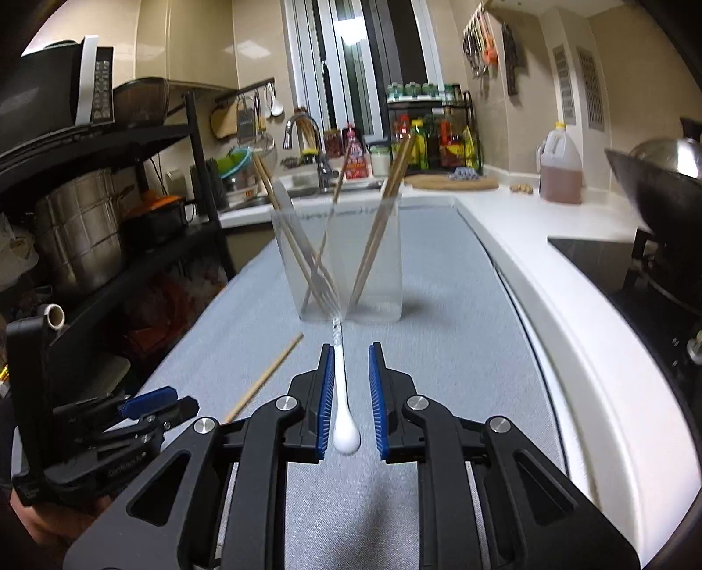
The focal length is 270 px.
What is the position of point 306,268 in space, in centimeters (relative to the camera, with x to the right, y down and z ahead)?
(-5.4, -2.3, 33.0)

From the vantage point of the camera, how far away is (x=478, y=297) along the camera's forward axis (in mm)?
348

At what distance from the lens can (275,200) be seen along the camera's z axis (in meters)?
0.305

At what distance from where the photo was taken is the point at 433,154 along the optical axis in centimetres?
106.7

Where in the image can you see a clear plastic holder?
(340, 258)

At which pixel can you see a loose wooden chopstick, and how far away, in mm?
[266,377], 276 mm

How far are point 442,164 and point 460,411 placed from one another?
1108 millimetres

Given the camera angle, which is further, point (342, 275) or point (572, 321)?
point (342, 275)

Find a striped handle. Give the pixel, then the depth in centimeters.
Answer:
(345, 404), 22.5 centimeters

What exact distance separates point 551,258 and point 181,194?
1401 mm

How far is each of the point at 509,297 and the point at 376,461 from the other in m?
0.281

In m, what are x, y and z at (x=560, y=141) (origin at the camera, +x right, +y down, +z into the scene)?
(0.608, -0.421, 0.514)

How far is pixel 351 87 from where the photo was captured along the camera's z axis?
1.150 metres

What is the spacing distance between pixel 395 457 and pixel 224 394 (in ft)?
0.828

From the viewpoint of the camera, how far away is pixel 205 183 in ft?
2.587

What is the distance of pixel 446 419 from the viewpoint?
0.070 meters

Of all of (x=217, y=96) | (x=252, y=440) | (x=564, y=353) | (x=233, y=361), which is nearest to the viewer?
(x=252, y=440)

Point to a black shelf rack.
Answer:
(162,251)

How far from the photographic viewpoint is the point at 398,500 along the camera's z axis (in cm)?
14.6

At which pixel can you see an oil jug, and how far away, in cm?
(560, 171), 54.2 cm

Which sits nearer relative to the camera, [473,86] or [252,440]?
[252,440]

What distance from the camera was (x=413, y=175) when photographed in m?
1.078
